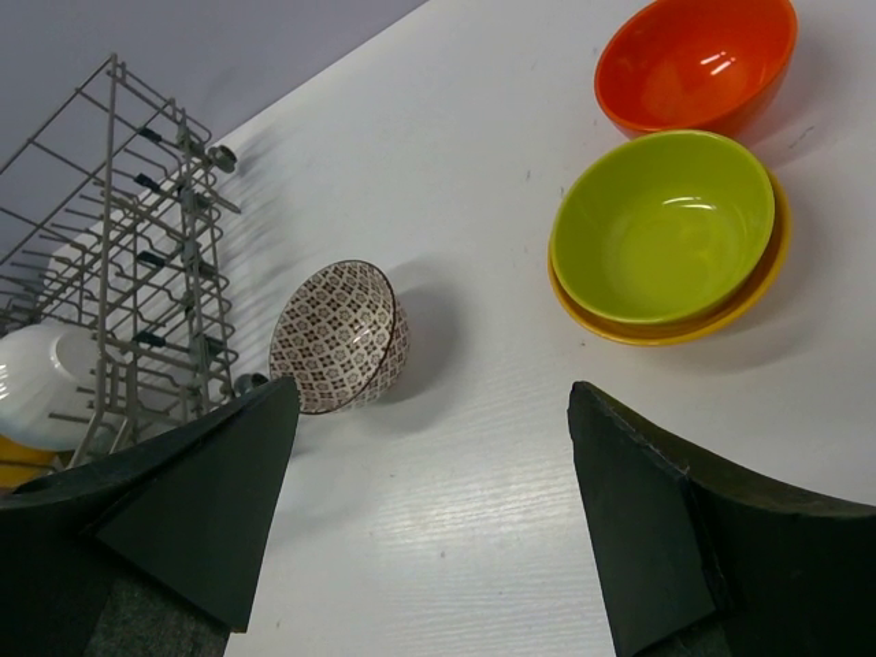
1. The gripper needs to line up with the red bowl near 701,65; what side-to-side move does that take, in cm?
That's 16.6 cm to the right.
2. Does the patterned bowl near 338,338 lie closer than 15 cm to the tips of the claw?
no
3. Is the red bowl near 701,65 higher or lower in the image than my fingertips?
The red bowl near 701,65 is higher in the image.
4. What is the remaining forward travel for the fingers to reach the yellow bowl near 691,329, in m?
0.090 m from the fingertips.
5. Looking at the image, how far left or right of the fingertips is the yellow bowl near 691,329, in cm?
12.5 cm to the right, approximately.
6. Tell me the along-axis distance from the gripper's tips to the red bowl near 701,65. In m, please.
Looks like 0.272 m.
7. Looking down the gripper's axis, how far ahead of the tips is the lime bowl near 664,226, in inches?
About 6.9 in along the axis.
